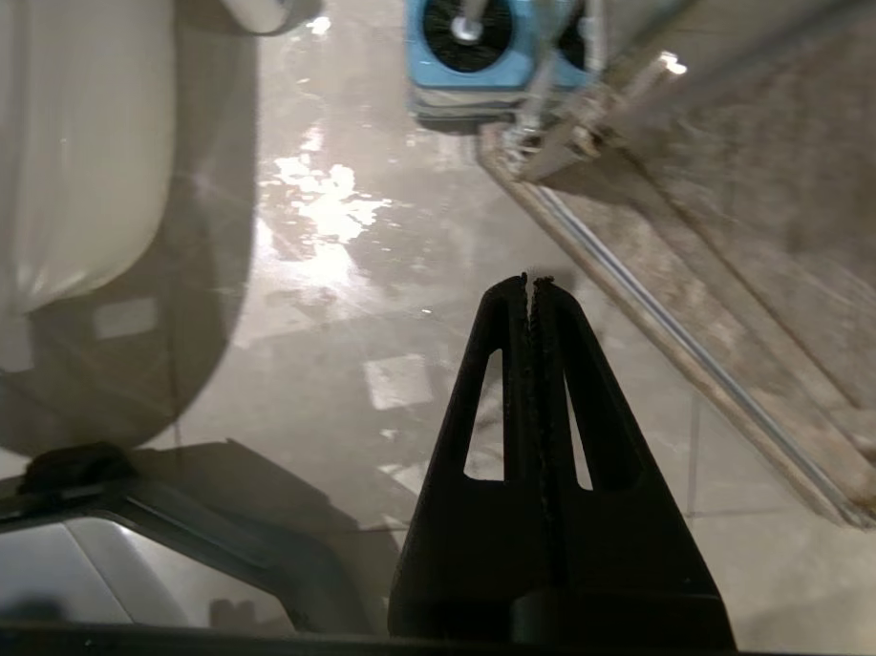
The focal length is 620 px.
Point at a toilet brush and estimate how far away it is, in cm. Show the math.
Pixel: (469, 21)
Edge pixels: (423, 28), (513, 28)
Size in pixels = 513 - 423 = 90 px
Actual size ≈ 7.4 cm
Depth = focal length × actual size / size in pixels = 620 × 7.4 / 90 = 51.0 cm
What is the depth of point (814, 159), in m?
0.68
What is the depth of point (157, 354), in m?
0.69
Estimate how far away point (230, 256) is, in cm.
67.1
